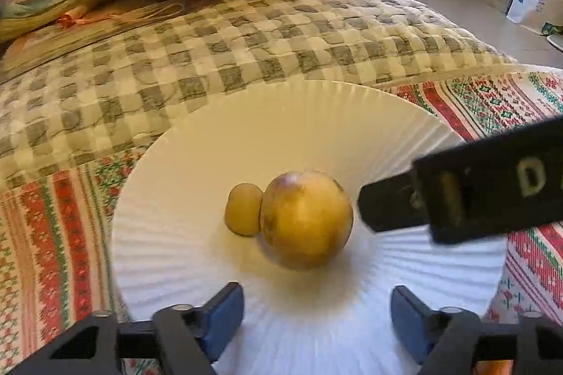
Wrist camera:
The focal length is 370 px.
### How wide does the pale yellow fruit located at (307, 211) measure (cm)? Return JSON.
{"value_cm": 4.9}

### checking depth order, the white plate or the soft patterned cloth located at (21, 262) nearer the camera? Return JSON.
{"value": "white plate"}

